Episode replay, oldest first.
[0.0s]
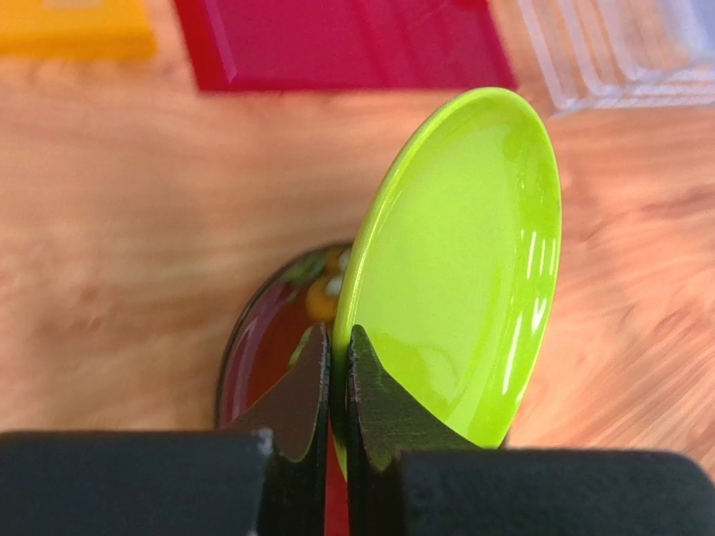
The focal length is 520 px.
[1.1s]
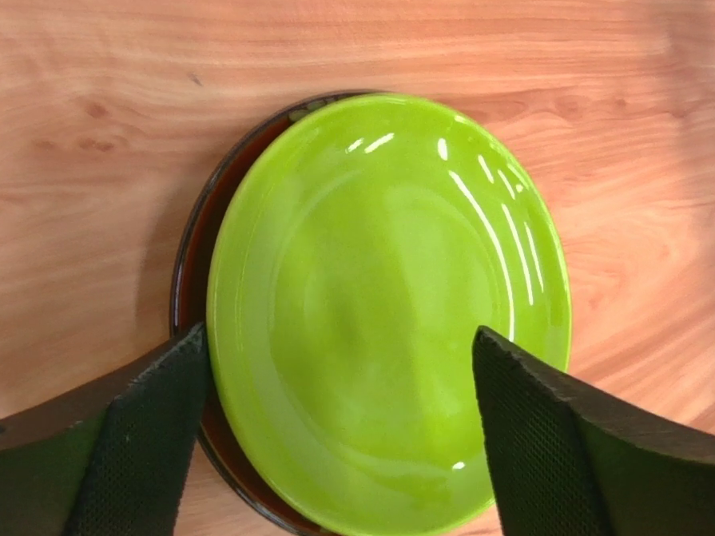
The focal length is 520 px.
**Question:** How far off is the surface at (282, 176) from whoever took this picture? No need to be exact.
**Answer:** 16cm

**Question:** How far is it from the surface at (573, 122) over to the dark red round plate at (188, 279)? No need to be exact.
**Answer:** 22cm

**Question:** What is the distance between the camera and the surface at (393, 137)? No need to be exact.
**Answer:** 18cm

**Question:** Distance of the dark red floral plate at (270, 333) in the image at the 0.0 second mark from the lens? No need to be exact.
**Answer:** 22cm

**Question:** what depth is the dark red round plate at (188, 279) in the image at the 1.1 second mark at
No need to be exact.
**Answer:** 15cm

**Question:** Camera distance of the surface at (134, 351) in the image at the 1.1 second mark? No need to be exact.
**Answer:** 16cm

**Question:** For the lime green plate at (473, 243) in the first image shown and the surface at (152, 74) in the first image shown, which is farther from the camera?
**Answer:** the surface at (152, 74) in the first image shown

